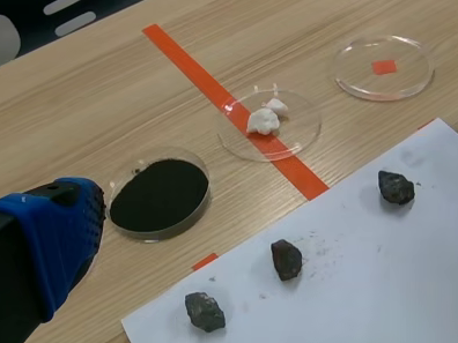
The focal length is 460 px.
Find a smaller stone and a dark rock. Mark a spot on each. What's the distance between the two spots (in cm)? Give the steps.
Smaller stone: at (205, 313), depth: about 28.3 cm
Dark rock: at (287, 258), depth: about 29.8 cm
Difference across the image: about 6.2 cm
Depth difference = 29.8 - 28.3 = 1.5 cm
Straight-line distance = sqrt(difference across the image^2 + depth difference^2) = sqrt(6.2^2 + 1.5^2) = 6.4 cm
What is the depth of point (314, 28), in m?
0.481
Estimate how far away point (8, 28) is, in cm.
123.6
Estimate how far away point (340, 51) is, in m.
0.450
